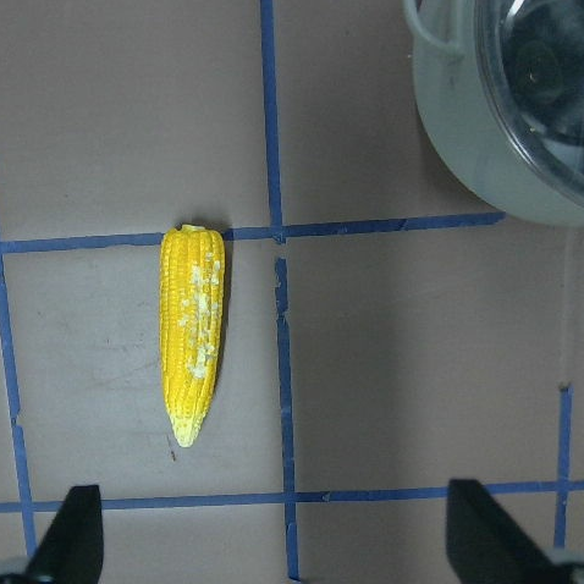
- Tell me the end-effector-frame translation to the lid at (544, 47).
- 0.212 m to the right; 0.205 m up; 0.258 m forward
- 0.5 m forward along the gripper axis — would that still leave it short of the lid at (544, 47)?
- No
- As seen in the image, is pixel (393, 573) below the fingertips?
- Yes
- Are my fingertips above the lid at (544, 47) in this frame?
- No
